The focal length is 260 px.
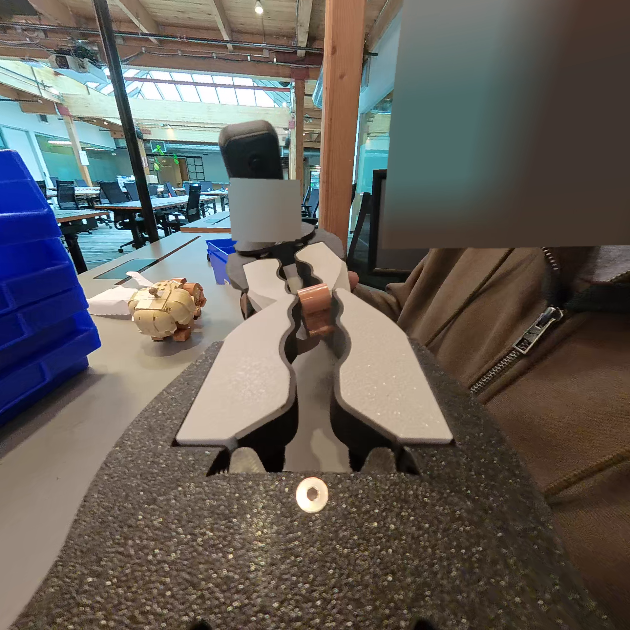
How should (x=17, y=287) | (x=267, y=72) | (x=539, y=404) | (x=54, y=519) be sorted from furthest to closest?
(x=267, y=72)
(x=17, y=287)
(x=54, y=519)
(x=539, y=404)

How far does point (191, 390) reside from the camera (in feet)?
0.25

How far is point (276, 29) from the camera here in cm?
452.2

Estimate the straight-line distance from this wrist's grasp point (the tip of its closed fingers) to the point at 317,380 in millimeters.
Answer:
191

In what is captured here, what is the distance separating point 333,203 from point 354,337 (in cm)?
165.7

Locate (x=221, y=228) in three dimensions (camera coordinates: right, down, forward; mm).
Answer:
(-591, -547, 1679)

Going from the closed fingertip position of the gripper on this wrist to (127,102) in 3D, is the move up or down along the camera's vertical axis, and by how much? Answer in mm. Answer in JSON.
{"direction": "up", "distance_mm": 924}

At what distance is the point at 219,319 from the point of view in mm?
449

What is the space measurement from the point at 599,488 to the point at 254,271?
215 millimetres

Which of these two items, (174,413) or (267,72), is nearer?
(174,413)

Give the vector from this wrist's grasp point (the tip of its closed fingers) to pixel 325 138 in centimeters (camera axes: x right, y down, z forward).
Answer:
(5.8, -96.2, 131.5)

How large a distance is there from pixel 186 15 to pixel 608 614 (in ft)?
22.14

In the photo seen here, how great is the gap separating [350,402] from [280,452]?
0.607ft

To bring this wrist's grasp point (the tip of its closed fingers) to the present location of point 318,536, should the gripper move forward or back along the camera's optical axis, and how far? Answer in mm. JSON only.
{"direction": "back", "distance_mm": 99}

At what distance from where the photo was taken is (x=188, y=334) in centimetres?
38.6

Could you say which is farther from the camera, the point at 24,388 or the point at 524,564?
the point at 24,388

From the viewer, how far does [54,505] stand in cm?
18.6

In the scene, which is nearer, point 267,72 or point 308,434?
point 308,434

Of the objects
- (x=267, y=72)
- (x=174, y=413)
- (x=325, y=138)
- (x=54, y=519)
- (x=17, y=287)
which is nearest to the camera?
(x=174, y=413)

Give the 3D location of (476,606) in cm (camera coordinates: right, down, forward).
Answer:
(2.3, 4.2, 3.8)

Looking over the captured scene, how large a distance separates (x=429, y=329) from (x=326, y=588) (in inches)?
10.15

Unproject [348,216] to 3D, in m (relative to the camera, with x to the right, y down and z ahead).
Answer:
(0.209, -0.613, 1.643)

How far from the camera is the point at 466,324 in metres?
0.23

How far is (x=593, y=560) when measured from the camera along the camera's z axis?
10.9 centimetres

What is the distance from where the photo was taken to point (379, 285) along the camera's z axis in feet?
4.38

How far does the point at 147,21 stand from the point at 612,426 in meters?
6.80

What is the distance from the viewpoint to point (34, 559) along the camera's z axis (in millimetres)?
159
